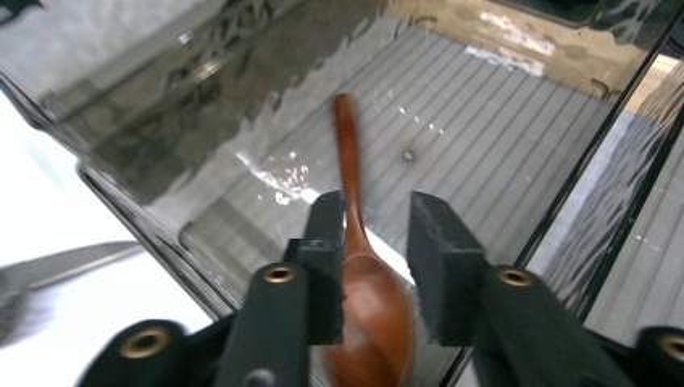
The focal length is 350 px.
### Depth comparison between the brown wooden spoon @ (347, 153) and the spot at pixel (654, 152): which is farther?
the brown wooden spoon @ (347, 153)

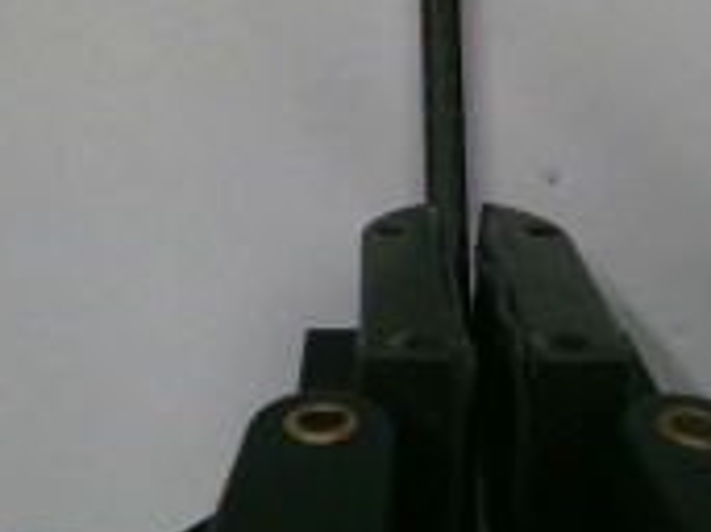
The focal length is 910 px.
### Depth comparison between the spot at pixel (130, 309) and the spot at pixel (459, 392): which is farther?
the spot at pixel (130, 309)

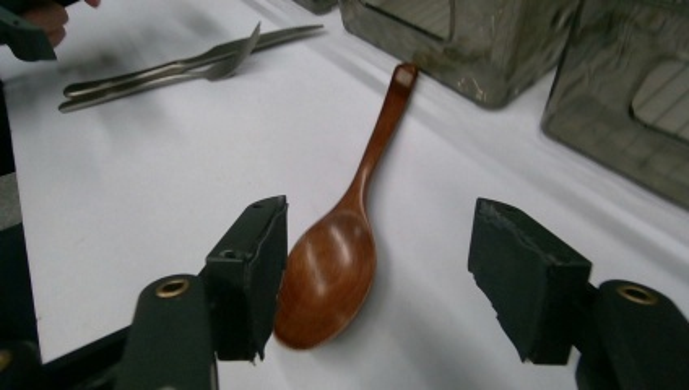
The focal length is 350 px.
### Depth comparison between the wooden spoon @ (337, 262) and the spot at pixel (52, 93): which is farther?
the spot at pixel (52, 93)

